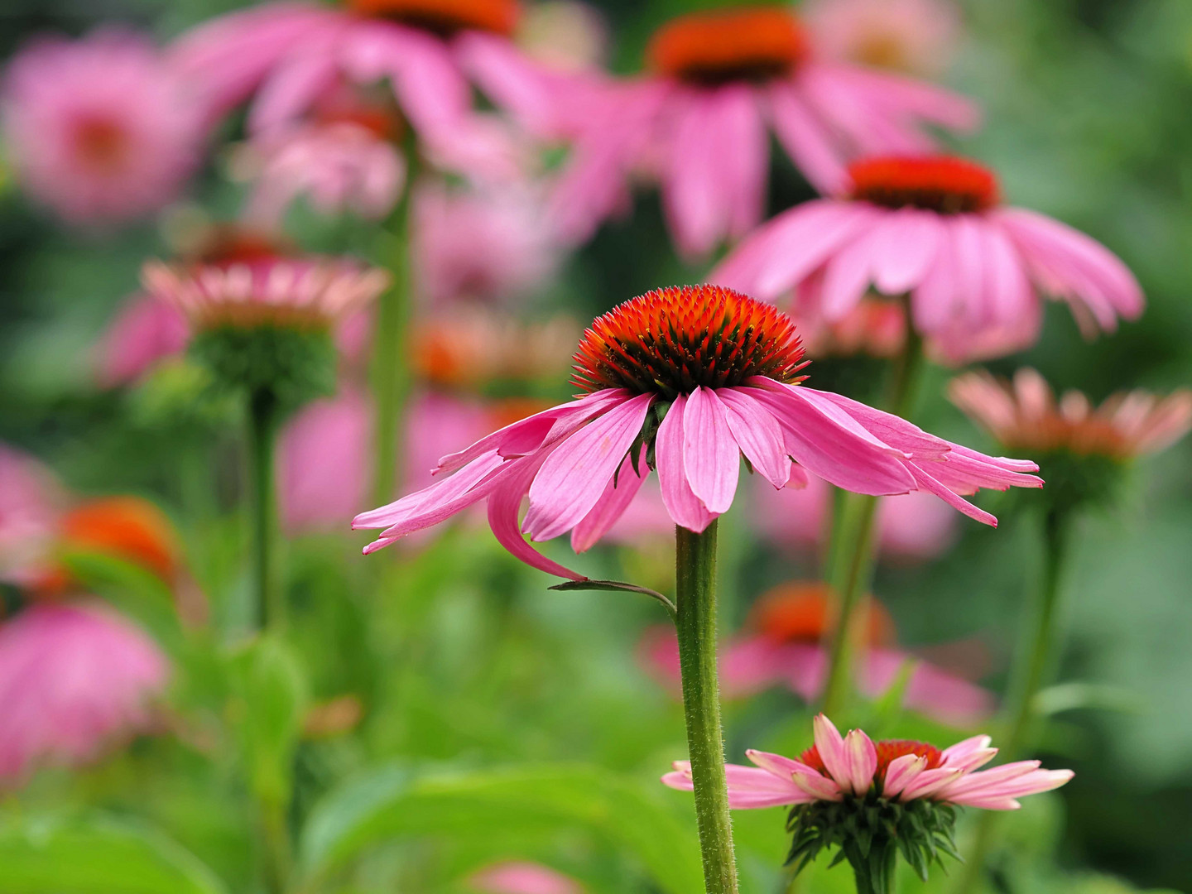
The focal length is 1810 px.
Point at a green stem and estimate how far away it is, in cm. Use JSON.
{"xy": [393, 343], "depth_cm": 49.1}
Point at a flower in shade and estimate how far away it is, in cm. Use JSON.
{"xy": [682, 434], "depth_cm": 25.0}
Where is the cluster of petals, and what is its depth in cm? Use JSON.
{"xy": [934, 261], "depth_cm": 34.8}
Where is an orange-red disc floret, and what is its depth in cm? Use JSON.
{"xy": [688, 343], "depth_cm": 26.3}
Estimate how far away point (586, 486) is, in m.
0.25
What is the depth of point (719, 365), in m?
0.27
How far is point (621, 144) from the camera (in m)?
0.48
